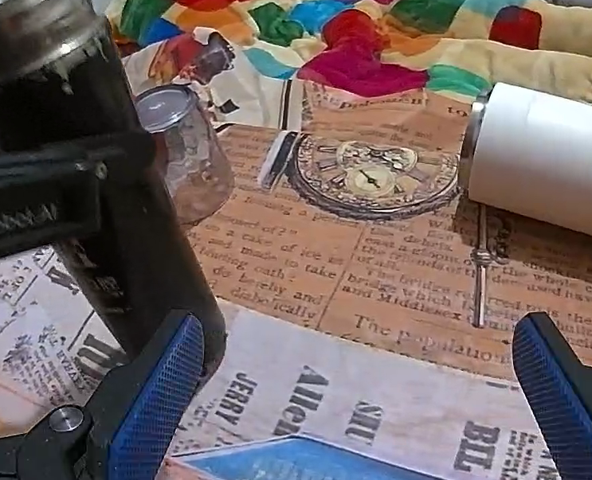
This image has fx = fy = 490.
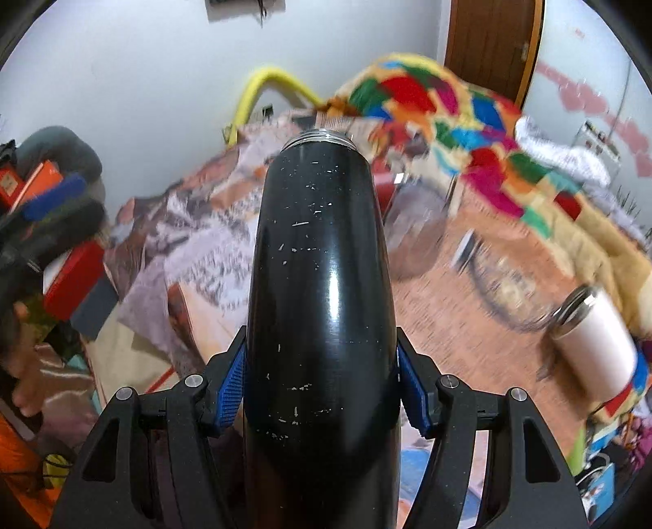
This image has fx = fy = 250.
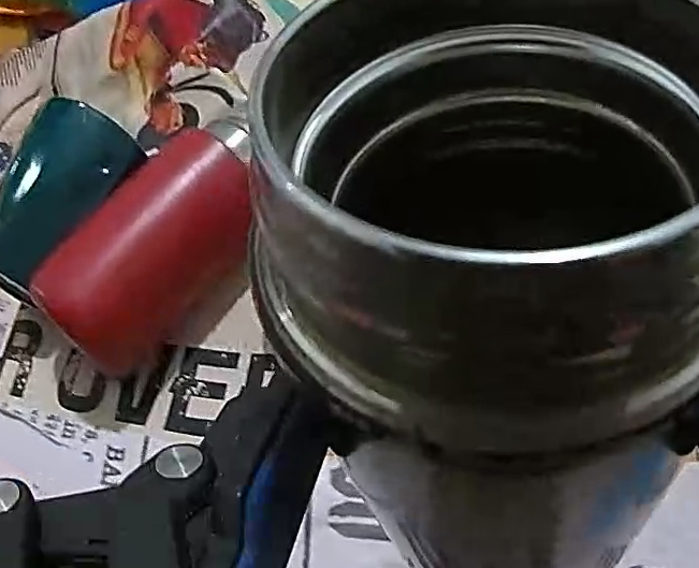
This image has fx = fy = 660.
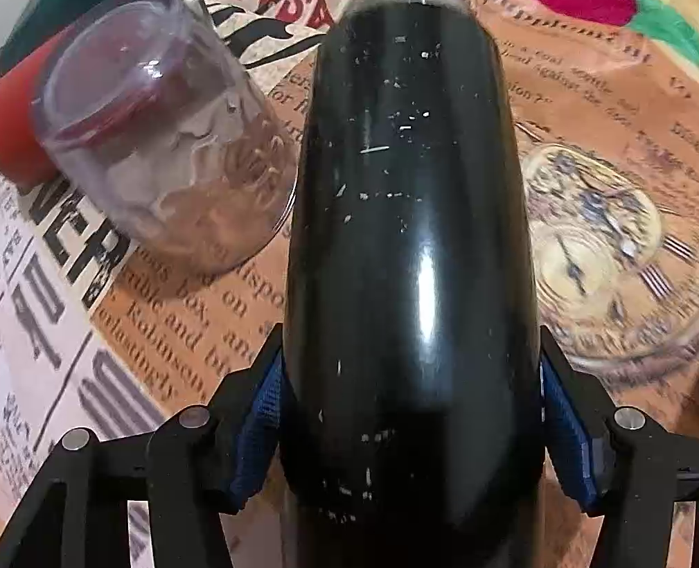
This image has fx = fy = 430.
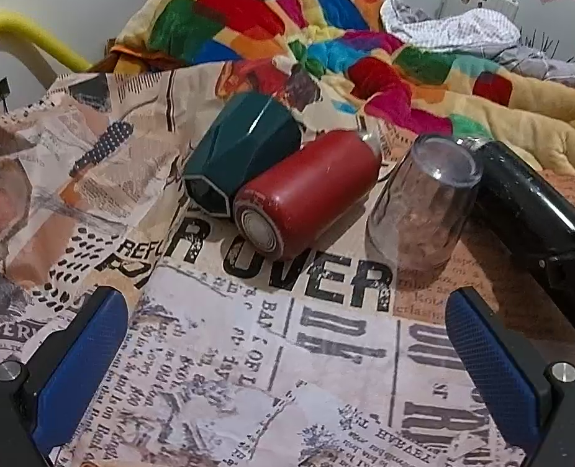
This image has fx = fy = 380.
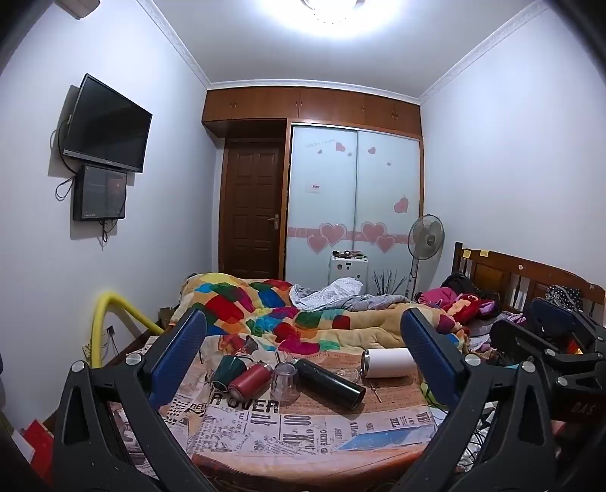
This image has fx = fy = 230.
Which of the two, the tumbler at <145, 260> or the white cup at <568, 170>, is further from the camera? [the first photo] white cup
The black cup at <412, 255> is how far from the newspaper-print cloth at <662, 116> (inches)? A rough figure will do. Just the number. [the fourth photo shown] 11
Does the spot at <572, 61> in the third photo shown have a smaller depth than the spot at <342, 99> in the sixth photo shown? Yes.
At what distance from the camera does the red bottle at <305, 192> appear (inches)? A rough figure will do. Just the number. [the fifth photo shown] 10
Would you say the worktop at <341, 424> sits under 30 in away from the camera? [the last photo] Yes.
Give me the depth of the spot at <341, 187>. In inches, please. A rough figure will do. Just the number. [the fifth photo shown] 11
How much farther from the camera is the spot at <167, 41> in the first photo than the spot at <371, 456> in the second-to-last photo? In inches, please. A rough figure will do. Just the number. 19
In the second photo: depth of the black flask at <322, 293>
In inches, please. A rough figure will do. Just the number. 3
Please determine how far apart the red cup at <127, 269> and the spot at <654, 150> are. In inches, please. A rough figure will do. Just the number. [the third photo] 9
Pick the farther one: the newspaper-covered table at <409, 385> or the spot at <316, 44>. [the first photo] spot at <316, 44>
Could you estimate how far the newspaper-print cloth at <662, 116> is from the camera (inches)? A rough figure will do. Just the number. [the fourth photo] 9
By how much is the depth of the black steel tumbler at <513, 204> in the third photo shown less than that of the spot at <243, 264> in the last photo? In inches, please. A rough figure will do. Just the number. 118
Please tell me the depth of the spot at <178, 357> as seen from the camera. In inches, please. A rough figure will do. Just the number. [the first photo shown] 4
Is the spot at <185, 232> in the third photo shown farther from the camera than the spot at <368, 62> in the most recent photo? No.
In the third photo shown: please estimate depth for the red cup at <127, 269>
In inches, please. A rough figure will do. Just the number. 10
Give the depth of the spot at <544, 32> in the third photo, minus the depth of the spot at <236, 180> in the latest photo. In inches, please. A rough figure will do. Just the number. -113
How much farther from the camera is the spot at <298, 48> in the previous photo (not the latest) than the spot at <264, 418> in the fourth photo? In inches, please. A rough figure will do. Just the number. 24
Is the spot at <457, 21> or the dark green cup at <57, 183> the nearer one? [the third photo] spot at <457, 21>
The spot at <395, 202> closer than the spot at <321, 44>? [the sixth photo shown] No.
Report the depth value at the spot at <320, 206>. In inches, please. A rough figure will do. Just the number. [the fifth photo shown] 10
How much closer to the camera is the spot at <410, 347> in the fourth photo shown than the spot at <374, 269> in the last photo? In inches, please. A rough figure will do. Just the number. 94
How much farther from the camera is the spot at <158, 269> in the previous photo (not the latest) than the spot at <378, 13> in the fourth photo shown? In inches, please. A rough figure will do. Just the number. 6
